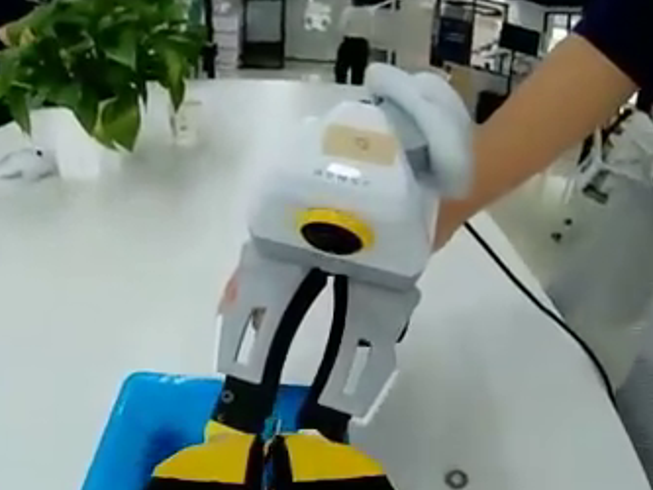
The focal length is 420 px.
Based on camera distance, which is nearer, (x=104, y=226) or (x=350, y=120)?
(x=350, y=120)

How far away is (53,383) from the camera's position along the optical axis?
0.793ft

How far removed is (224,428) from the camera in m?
0.168

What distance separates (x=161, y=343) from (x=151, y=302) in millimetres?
57

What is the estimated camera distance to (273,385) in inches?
7.03

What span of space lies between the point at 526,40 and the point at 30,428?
17.891ft

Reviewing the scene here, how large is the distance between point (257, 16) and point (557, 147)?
6.315m

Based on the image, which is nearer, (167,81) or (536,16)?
(167,81)

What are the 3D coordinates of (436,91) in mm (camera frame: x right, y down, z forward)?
(47, -63, 159)

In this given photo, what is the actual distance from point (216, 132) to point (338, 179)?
792mm

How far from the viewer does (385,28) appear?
5610 mm

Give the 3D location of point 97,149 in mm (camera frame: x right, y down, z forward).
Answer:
(-353, -152, 561)

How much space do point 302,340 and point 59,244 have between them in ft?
1.015

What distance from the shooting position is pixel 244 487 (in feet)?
0.263

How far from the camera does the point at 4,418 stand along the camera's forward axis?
0.202m

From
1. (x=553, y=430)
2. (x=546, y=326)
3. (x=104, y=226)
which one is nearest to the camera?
(x=553, y=430)

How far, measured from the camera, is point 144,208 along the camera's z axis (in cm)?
50.2

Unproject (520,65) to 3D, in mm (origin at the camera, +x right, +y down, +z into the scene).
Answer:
(2462, -2166, 4360)

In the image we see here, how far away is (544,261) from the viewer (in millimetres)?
2116

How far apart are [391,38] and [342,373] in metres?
6.437

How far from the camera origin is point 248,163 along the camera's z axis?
0.687 metres

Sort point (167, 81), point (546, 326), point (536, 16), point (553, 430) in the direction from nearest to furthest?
point (553, 430) < point (546, 326) < point (167, 81) < point (536, 16)

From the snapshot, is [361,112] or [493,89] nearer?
[361,112]
